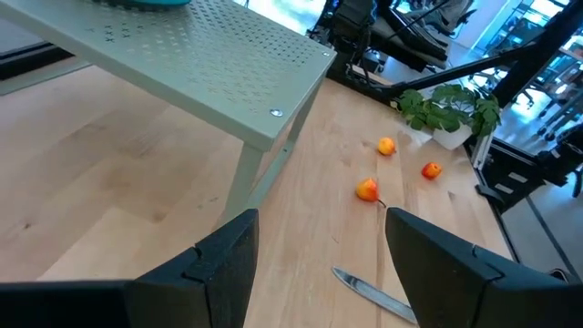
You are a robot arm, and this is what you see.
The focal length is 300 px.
So how much further back is the spot at pixel 420,45 than the spot at pixel 63,189, then? Use centimeters. Number only.
72.6
The spot at pixel 279,79: less than 12 cm from camera? Yes or no?
no
Where along the depth axis is the spot at pixel 552,217, counting from the camera? Use centimeters. Number only.
241.8
For this image, determine the depth of the spot at pixel 275,44. Use centimeters. Number only.
30.3
What's the range from the camera to the spot at pixel 468,148? Use centimeters. Number only.
67.7
How far off is the spot at pixel 511,31 from whoever took this picture? Use centimeters. Number only.
360.6
Q: distance between the spot at pixel 63,189 and the spot at pixel 552,217? Use centimeters. Number only.
321.3
